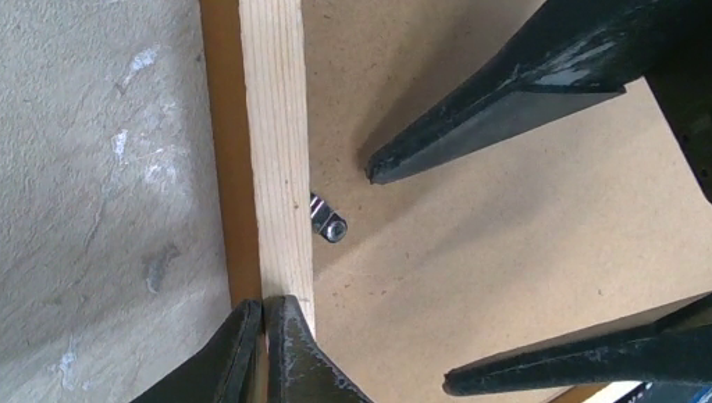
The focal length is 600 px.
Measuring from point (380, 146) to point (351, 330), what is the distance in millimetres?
58

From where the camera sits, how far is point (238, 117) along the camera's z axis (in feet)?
0.424

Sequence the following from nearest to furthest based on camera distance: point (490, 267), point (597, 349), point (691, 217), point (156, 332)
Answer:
1. point (597, 349)
2. point (156, 332)
3. point (490, 267)
4. point (691, 217)

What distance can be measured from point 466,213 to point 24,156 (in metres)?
0.132

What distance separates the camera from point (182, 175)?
0.142 m

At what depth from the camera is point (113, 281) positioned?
0.140 meters

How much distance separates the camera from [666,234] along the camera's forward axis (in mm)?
288

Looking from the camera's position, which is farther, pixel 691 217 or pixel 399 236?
pixel 691 217

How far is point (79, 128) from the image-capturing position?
12.4cm

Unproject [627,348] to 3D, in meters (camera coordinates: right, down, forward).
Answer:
(0.052, 0.028, 0.120)

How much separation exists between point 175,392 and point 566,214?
0.605 feet

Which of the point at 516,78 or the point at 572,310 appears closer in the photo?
the point at 516,78

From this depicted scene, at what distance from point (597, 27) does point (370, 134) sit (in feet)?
0.210

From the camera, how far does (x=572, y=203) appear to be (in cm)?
23.3

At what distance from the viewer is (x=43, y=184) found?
12.3 centimetres

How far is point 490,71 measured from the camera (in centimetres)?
13.0

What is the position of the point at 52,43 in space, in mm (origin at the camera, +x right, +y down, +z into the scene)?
(-61, -32, 115)

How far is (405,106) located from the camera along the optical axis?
0.168 metres

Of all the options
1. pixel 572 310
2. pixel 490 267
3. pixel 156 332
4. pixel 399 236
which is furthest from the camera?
pixel 572 310

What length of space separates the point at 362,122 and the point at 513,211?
0.078 metres

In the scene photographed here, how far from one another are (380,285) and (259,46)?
91mm

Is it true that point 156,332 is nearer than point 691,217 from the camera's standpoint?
Yes

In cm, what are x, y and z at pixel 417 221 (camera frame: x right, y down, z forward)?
(1.8, 0.6, 18.6)
